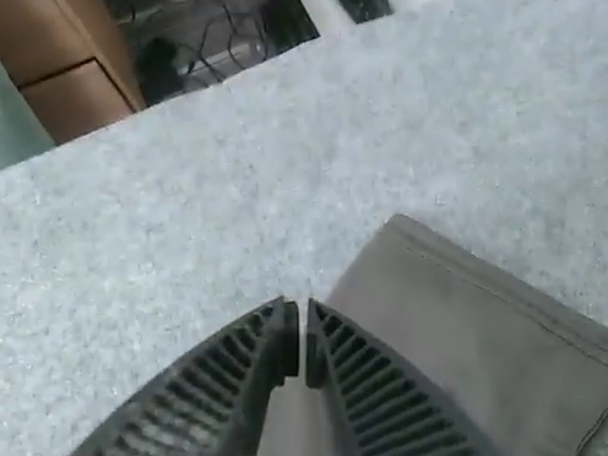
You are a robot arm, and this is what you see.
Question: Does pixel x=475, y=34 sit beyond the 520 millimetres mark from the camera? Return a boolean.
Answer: False

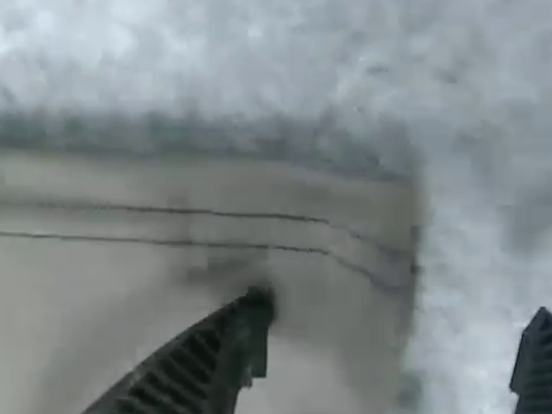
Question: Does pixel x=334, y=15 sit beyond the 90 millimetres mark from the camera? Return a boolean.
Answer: True

